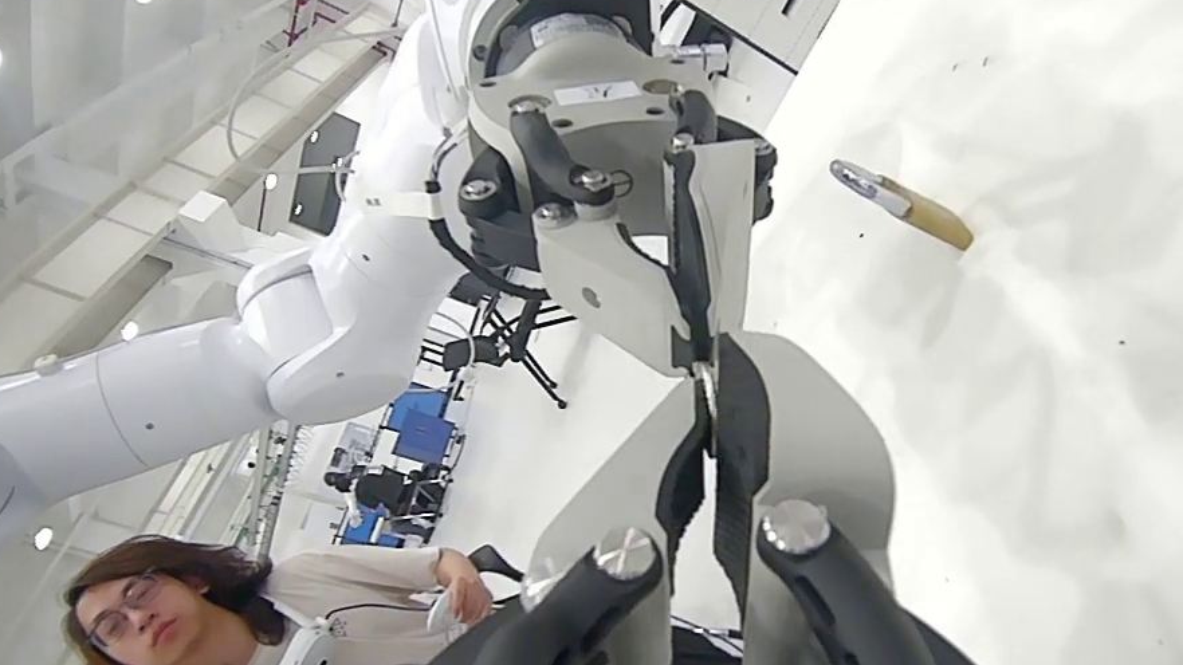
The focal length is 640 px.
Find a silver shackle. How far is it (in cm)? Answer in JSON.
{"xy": [906, 207], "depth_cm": 26.6}
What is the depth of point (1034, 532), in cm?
20.7
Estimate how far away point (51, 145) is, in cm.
347.1
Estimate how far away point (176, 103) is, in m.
4.45
